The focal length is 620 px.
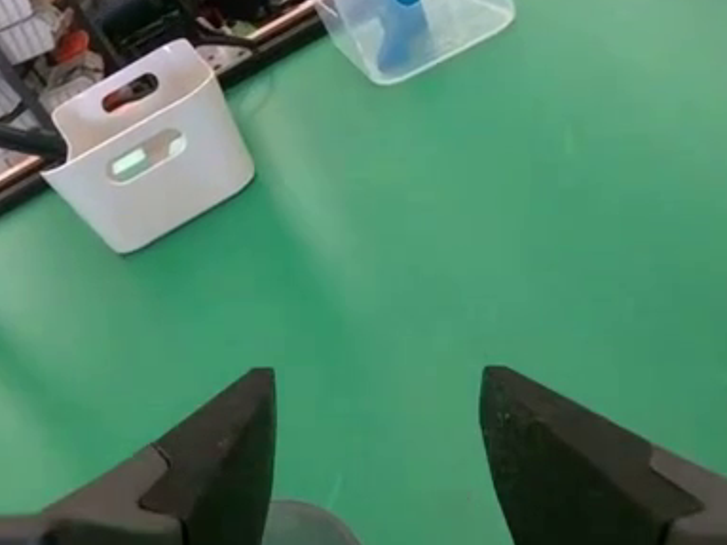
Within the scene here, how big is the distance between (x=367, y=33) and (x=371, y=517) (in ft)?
1.181

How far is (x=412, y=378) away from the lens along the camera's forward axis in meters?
0.257

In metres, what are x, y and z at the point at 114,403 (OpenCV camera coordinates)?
(-0.133, 0.070, 0.316)

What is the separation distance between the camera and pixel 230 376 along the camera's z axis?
299 millimetres

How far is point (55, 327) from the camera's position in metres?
0.401

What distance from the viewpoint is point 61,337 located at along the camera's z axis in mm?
389

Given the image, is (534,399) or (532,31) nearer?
(534,399)

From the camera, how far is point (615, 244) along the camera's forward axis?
0.896 ft

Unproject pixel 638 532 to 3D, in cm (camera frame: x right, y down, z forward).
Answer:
(2.8, 2.6, 6.3)

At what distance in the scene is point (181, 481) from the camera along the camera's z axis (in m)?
0.063

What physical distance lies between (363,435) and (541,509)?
0.543 feet

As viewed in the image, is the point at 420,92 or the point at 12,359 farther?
the point at 420,92

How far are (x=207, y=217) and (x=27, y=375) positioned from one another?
0.160 m

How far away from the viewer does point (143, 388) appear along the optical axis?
0.317m

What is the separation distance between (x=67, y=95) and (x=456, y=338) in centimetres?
268.2

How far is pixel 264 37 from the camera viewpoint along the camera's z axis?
0.679 m

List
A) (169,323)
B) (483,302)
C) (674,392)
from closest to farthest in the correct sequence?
1. (674,392)
2. (483,302)
3. (169,323)

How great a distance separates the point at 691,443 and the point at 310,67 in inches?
19.51

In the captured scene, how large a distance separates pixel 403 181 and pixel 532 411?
299mm

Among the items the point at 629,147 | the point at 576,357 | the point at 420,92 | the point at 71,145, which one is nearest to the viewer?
the point at 576,357

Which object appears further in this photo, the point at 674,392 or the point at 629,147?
the point at 629,147

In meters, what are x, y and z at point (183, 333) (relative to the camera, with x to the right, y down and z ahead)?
(-0.103, 0.035, 0.343)

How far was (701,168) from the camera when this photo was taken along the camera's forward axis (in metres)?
0.291
